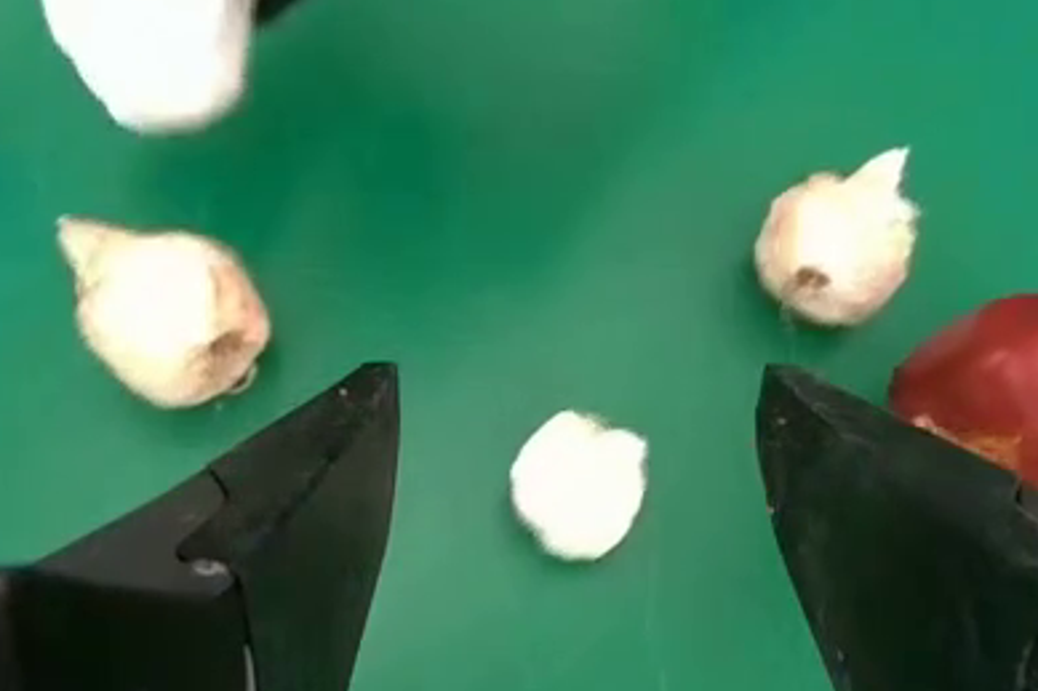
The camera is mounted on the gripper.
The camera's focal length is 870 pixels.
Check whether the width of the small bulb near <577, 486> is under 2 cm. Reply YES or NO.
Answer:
NO
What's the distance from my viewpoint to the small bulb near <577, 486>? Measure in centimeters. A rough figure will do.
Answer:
Approximately 20 cm
